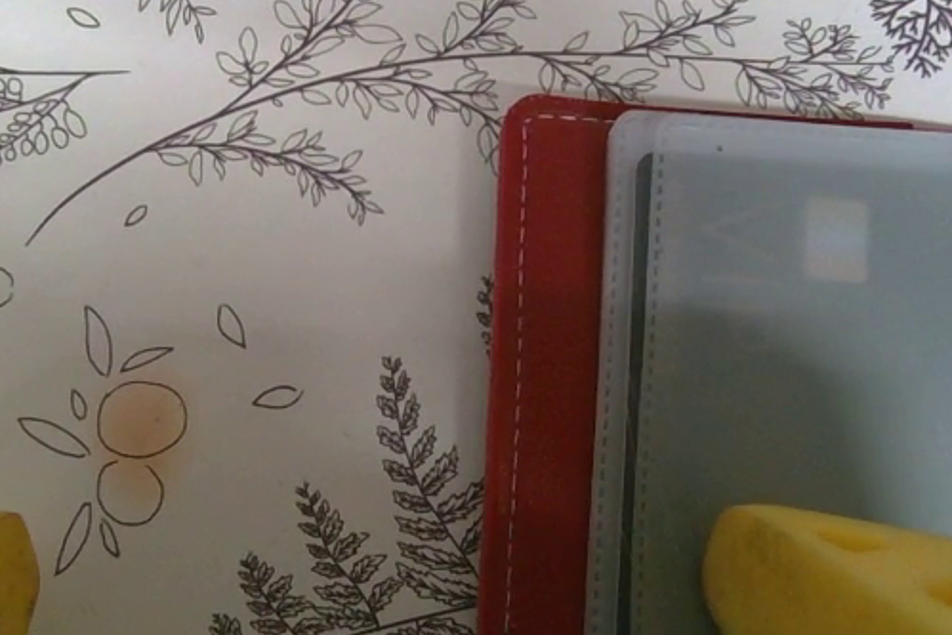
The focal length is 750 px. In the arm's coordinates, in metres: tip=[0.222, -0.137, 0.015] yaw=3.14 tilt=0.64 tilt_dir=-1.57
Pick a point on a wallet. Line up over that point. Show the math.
Wallet: pixel (678, 248)
Where the gripper would land: (400, 532)
Offset right in the picture ≈ 0.036 m
Offset up in the picture ≈ 0.036 m
Picture right, in the arm's axes = (cos(yaw), sin(yaw)) = (cos(3.14), sin(3.14)) = (-1.000, 0.002)
Picture up, in the arm's axes = (-sin(yaw), cos(yaw)) = (-0.002, -1.000)
Move = offset right × picture right + offset up × picture up = 0.036 × (-1.000, 0.002) + 0.036 × (-0.002, -1.000) = (-0.036, -0.036) m
New position = tip + move = (0.222, -0.137) + (-0.036, -0.036) = (0.186, -0.173) m
Length of the move = √((-0.036)² + (-0.036)²) = 0.051 m
Already lined up (within 0.02 m)? 0.051 ≥ 0.02, so no
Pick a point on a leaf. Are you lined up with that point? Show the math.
Leaf: pixel (46, 431)
Where the gripper would land: (400, 532)
Offset right in the picture ≈ -0.050 m
Offset up in the picture ≈ 0.014 m
Picture right, in the arm's axes = (cos(yaw), sin(yaw)) = (cos(3.14), sin(3.14)) = (-1.000, 0.002)
Picture up, in the arm's axes = (-sin(yaw), cos(yaw)) = (-0.002, -1.000)
Move = offset right × picture right + offset up × picture up = -0.050 × (-1.000, 0.002) + 0.014 × (-0.002, -1.000) = (0.050, -0.014) m
New position = tip + move = (0.222, -0.137) + (0.050, -0.014) = (0.272, -0.151) m
Length of the move = √(0.050² + (-0.014)²) = 0.052 m
Lined up (within 0.02 m)? 0.052 ≥ 0.02, so no
